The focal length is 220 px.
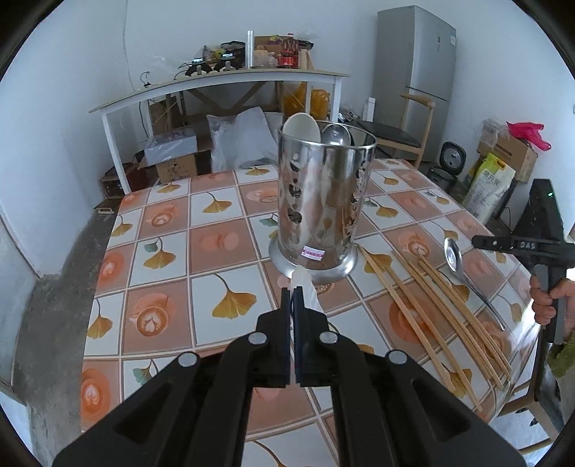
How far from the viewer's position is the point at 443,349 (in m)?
0.184

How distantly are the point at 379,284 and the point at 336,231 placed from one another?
99mm

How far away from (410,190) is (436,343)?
0.367m

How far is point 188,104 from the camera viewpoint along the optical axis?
157.9 centimetres

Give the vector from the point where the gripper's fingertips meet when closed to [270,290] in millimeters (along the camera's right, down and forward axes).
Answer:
(-21, 21, 123)

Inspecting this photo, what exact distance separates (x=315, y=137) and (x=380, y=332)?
0.740ft

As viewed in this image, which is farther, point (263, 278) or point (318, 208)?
point (263, 278)

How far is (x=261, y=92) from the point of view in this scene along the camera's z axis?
1651 mm

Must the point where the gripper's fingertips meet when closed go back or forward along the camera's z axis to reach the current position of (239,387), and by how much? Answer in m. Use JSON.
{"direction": "back", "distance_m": 0.077}

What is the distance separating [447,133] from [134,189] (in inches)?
111.59

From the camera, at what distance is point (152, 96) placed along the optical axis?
25.93 inches

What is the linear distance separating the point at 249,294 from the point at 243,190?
0.229m

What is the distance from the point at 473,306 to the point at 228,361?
32.9 cm

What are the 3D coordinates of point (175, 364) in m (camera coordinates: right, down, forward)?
(-0.038, 0.042, 0.060)

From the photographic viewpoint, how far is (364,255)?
0.294m

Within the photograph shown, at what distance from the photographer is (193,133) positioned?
102.1 centimetres

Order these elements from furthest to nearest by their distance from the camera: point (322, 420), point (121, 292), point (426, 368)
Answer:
point (121, 292)
point (426, 368)
point (322, 420)

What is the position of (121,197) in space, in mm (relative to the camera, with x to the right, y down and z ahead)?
(-1222, -331, 1260)

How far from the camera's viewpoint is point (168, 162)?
1.006 m

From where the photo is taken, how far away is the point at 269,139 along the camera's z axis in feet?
4.539

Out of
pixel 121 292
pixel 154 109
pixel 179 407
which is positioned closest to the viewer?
pixel 179 407

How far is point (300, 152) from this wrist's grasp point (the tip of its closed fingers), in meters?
0.117

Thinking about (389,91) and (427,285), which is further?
(389,91)

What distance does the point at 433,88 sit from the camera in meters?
1.308

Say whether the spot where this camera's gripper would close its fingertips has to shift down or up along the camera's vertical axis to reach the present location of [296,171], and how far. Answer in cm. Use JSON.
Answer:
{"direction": "up", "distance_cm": 9.6}

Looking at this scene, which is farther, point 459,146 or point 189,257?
point 459,146

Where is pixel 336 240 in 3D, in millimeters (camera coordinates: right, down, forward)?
(51, -1, 229)
